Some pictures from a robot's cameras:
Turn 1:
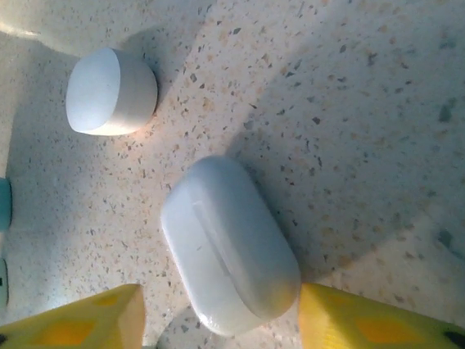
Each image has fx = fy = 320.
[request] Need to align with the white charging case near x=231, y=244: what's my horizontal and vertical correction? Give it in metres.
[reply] 0.003 m to the right, 0.011 m up.
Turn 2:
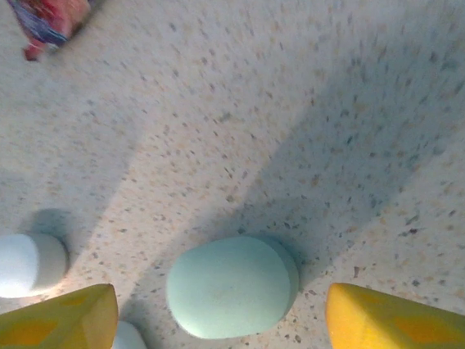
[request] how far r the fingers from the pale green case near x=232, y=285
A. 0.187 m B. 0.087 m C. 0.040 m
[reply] C
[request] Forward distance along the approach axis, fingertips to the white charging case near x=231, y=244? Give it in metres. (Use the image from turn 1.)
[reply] 0.012 m.
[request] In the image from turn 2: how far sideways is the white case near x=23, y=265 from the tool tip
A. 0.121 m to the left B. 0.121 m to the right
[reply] A
